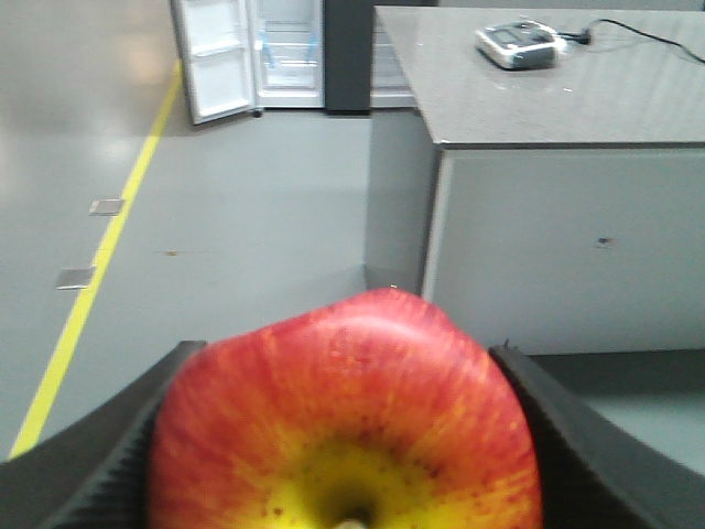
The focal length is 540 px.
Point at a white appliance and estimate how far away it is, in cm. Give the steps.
Position in the image: (250, 54)
Endpoints: (182, 61), (322, 61)
Size in pixels = 322 - 182 = 140 px
Physical size ~ 74.2 cm
Depth = focal length * physical size / size in pixels = 540 * 74.2 / 140 = 286.2 cm
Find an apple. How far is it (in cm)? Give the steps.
Position in the image: (356, 413)
Endpoints: (161, 408), (520, 408)
Size in pixels = 520 - 161 = 359 px
Physical size ~ 5.8 cm
Depth = focal length * physical size / size in pixels = 540 * 5.8 / 359 = 8.7 cm
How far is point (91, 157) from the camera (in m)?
2.620
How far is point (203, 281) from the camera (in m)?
1.962
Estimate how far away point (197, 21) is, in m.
2.522
